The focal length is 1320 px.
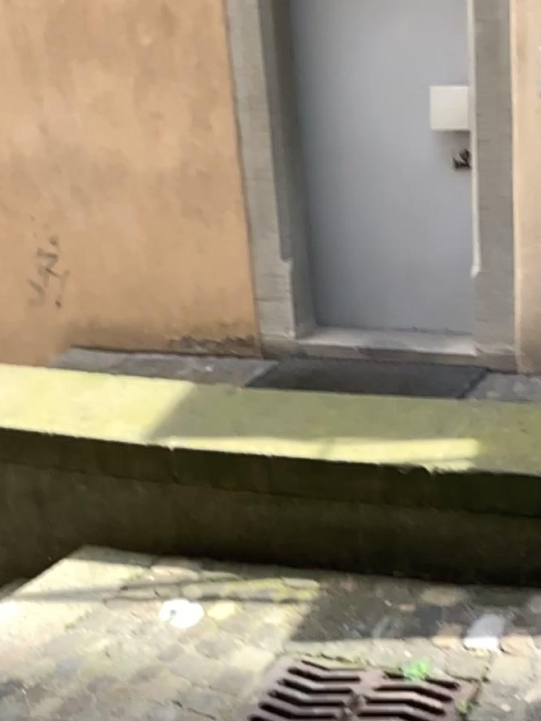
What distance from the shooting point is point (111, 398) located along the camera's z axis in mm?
4128

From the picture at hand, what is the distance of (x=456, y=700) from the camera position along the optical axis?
9.84 feet

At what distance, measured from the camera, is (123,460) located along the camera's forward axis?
3864mm

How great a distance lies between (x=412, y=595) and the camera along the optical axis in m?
3.48

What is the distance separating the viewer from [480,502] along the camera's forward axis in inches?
134

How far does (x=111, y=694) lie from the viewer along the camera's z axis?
3.17m

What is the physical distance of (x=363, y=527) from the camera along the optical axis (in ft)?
11.7
